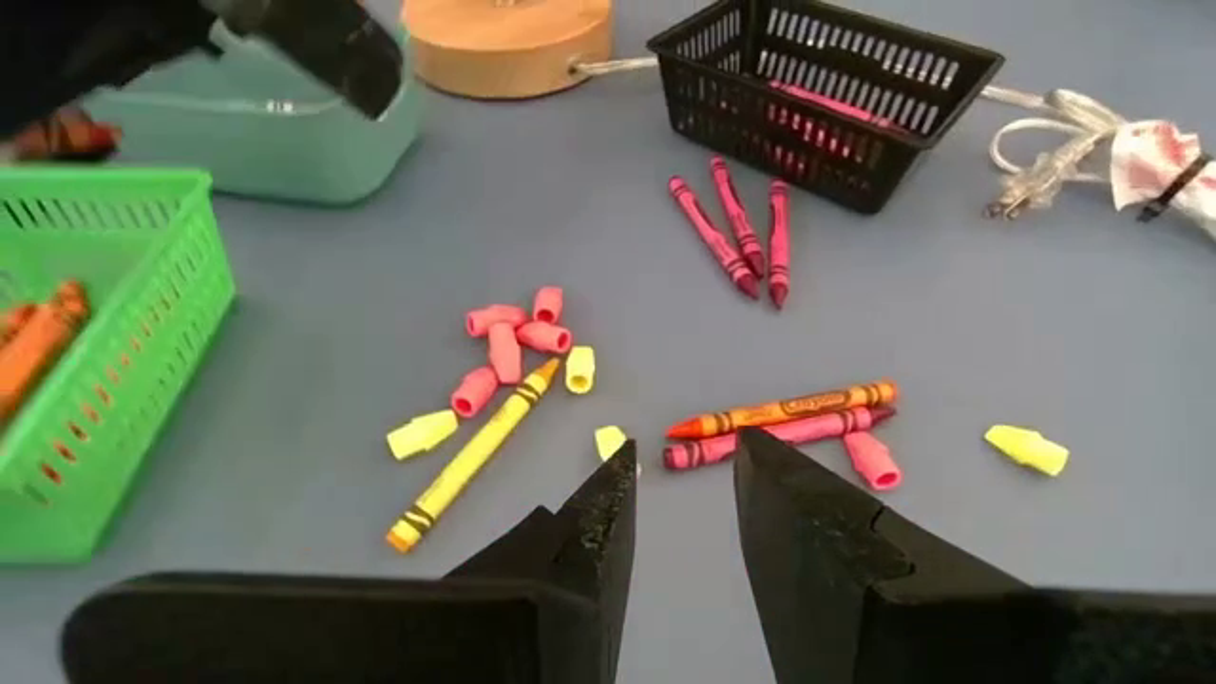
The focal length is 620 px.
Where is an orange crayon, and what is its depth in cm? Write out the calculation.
Location: (863, 396)
Opposite edges: (667, 432), (896, 390)
Apparent size = sqrt((896 - 667)^2 + (432 - 390)^2) = 233 px
Physical size ≈ 9.1 cm
Distance = focal length * physical size / apparent size = 620 * 9.1 / 233 = 24.2 cm
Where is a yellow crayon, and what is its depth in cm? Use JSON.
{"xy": [415, 521], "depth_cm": 20.3}
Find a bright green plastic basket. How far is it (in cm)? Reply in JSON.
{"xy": [103, 227], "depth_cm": 25.6}
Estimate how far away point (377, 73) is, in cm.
15.3
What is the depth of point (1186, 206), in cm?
30.0
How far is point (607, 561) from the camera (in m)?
0.06
